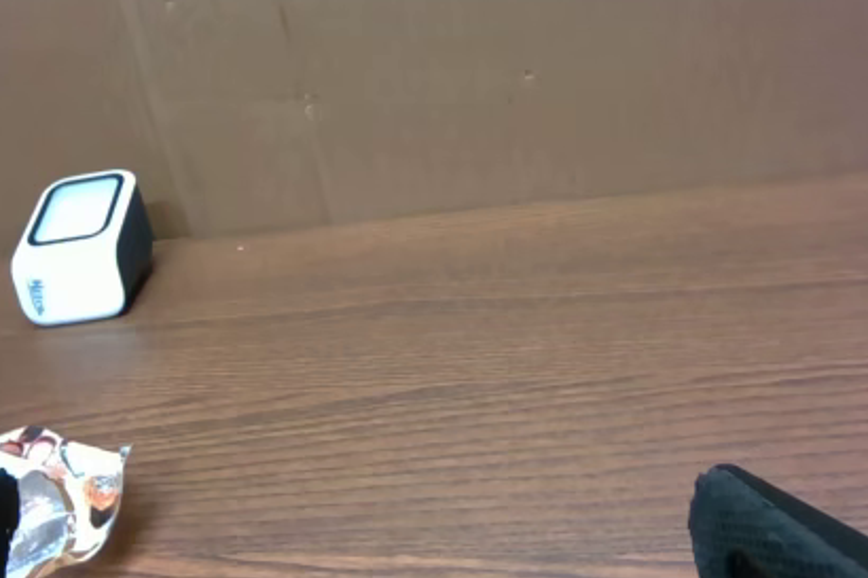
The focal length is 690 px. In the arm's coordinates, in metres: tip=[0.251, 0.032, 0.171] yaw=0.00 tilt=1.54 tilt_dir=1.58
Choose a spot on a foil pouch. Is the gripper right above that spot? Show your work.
Foil pouch: at (68, 473)
Spot straight below the gripper: below the picture
Error right in the picture ≈ -0.184 m
Error up in the picture ≈ 0.192 m
Picture right, in the arm's axes = (cos(yaw), sin(yaw)) = (cos(0.00), sin(0.00)) = (1.000, 0.000)
Picture up, in the arm's axes = (-sin(yaw), cos(yaw)) = (0.000, 1.000)
Move = error right * picture right + error up * picture up = -0.184 * (1.000, 0.000) + 0.192 * (0.000, 1.000) = (-0.184, 0.192) m
Goal = tip + move = (0.251, 0.032) + (-0.184, 0.192) = (0.067, 0.224) m
Distance to move = sqrt((-0.184)^2 + 0.192^2) = 0.266 m
Lined up (within 0.02 m)? 0.266 >= 0.02, so no
